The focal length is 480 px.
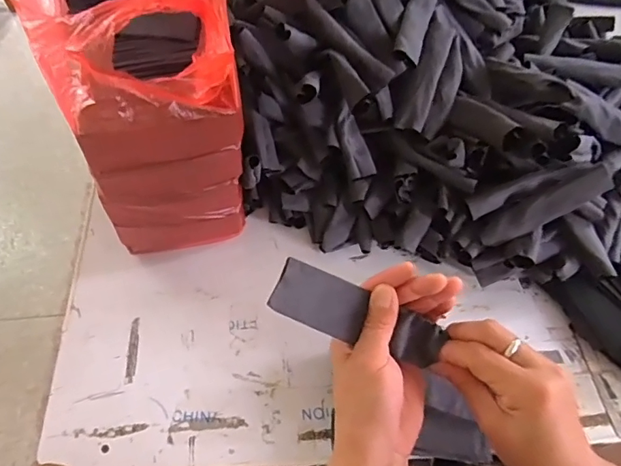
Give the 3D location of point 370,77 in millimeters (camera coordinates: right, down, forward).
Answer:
(72, -189, 583)

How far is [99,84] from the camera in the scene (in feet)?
1.325

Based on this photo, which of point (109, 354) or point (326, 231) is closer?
point (109, 354)

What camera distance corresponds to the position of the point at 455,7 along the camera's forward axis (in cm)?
67.0

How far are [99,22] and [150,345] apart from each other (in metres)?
0.361

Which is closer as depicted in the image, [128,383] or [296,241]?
[128,383]

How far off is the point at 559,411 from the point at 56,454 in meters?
0.482

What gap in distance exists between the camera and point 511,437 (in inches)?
12.92

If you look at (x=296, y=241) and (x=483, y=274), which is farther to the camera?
(x=296, y=241)

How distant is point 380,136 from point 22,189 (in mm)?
1558

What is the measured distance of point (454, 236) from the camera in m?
0.606

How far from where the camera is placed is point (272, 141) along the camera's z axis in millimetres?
635

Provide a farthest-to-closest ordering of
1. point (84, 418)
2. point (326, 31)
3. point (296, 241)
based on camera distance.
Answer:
point (296, 241)
point (326, 31)
point (84, 418)

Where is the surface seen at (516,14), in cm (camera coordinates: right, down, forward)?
(31.3, -33.3, 74.6)

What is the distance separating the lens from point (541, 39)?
0.714 meters

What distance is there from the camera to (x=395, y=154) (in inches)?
24.38

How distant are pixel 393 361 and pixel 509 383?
76mm

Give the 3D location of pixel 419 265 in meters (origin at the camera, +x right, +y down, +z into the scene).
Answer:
(0.146, 0.044, 0.651)

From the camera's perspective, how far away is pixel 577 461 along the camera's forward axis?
1.047 feet

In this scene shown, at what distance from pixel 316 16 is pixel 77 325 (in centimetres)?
48.1

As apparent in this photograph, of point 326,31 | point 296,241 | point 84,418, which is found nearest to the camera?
point 84,418

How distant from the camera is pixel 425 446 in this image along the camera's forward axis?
0.489 metres

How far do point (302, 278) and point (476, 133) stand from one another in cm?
34.2
